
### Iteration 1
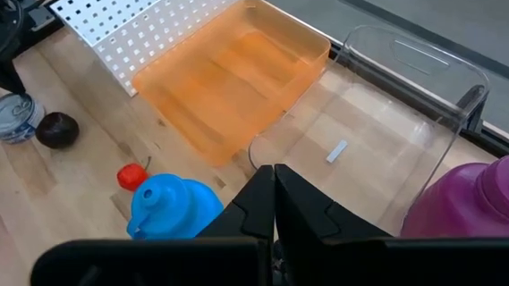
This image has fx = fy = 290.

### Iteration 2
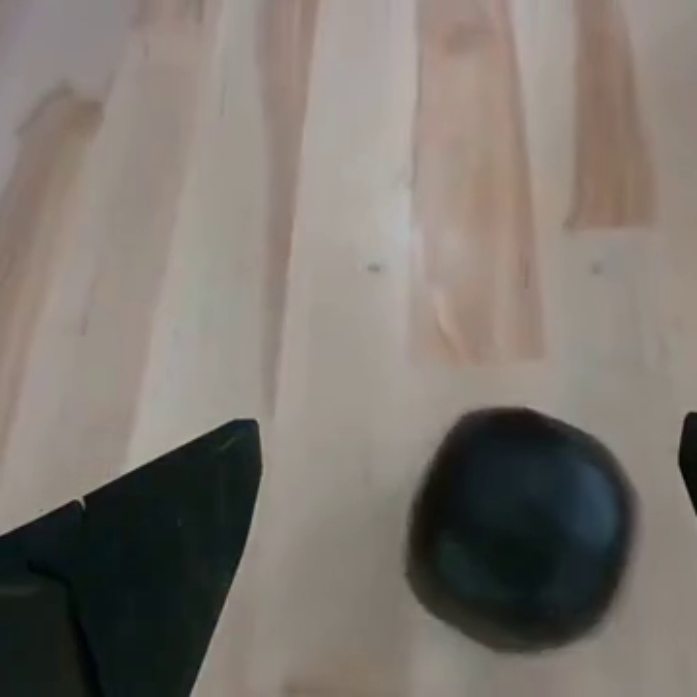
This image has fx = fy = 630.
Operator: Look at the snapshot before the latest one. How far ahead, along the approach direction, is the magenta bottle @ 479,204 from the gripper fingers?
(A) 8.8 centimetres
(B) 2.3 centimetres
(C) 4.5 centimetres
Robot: A
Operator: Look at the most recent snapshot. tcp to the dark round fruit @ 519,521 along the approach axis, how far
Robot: 1.9 centimetres
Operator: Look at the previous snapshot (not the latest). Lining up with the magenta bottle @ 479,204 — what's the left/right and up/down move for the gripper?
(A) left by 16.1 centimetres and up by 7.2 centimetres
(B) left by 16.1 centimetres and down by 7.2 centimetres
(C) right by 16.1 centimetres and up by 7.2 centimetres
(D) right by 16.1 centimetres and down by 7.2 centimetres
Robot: D
